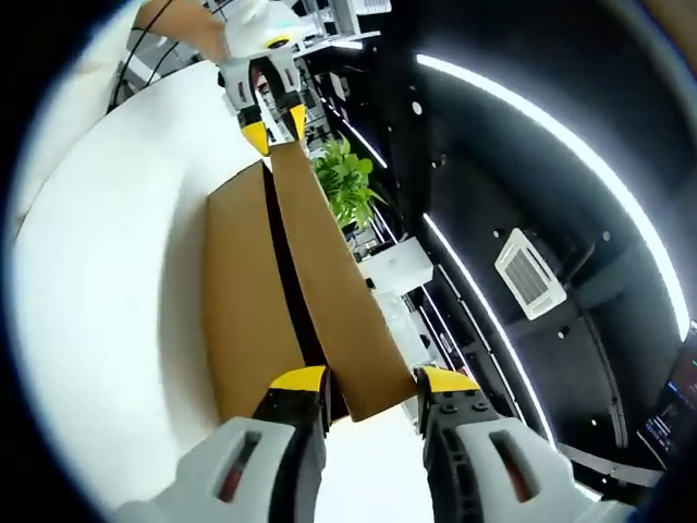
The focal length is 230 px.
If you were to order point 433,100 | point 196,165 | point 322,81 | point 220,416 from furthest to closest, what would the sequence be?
point 322,81, point 433,100, point 196,165, point 220,416

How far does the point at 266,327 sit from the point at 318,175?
751 millimetres

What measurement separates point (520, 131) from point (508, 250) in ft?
4.534

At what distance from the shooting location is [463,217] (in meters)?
3.298

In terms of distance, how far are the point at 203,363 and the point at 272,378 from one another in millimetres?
70

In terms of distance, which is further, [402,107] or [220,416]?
[402,107]

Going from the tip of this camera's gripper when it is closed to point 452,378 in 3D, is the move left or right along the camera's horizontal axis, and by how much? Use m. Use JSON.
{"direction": "right", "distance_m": 0.028}

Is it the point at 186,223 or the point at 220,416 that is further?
the point at 186,223

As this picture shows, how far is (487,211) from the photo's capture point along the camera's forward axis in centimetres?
269.7

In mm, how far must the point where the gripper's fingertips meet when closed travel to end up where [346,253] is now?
71

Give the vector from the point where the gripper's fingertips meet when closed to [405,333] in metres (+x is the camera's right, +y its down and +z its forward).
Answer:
(0.197, 0.308, 1.047)

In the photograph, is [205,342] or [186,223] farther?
[186,223]

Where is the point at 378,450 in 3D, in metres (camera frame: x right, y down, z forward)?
(0.025, 0.382, 0.360)

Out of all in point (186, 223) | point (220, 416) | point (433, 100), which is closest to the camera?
point (220, 416)

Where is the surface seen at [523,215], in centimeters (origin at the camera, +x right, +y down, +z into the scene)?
(174.9, -56.4, 208.4)

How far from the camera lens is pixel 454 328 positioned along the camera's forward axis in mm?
5737

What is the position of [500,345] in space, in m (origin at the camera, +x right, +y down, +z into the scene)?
(2.751, 1.650, 3.933)

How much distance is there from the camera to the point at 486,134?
1.998m

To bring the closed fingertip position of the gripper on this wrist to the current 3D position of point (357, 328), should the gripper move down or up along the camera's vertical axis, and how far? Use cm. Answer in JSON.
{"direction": "up", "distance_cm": 2.1}

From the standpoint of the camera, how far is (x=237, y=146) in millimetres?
429

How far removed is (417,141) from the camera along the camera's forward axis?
336.5cm

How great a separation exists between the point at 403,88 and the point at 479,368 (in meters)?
6.549

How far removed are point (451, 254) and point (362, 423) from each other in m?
4.156

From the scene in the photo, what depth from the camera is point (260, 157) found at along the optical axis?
0.605 meters

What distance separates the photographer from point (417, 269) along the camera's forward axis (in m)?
5.627

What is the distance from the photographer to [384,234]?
5.766 metres

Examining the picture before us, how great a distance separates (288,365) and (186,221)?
0.185 m
